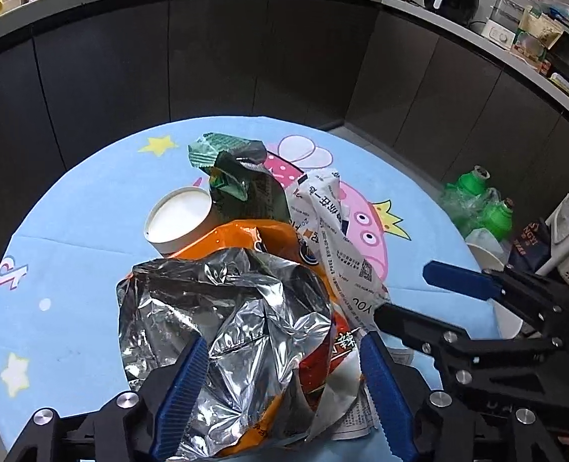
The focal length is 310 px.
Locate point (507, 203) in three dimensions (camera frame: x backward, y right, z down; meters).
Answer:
(-0.855, 0.759, -0.116)

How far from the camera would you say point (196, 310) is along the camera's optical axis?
0.370 feet

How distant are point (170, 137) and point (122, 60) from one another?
1.411ft

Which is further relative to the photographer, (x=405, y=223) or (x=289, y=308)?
(x=405, y=223)

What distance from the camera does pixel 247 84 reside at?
97.1 cm

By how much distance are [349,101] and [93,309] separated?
1.600 meters

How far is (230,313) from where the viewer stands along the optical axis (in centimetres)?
10.8

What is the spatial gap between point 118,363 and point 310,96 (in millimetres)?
1306

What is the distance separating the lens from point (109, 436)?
5.2cm

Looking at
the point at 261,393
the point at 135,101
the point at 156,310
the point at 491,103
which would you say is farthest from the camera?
the point at 491,103

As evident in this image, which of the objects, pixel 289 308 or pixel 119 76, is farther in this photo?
pixel 119 76

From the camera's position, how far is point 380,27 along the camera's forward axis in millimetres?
1183

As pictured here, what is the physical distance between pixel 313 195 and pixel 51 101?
693mm

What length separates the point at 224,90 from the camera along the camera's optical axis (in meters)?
0.918

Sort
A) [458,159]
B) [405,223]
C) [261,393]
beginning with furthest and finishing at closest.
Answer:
1. [458,159]
2. [405,223]
3. [261,393]

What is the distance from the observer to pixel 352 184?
1.262 ft

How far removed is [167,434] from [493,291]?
0.204 metres

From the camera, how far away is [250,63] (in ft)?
2.999

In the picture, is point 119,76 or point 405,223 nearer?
point 405,223

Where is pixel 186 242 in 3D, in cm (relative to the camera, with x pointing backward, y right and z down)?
(-18.2, -6.0, 0.6)

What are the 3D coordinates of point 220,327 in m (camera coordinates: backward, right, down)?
(-0.107, -0.023, 0.035)

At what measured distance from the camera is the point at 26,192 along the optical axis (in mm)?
585

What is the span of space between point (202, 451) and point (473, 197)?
1086 millimetres
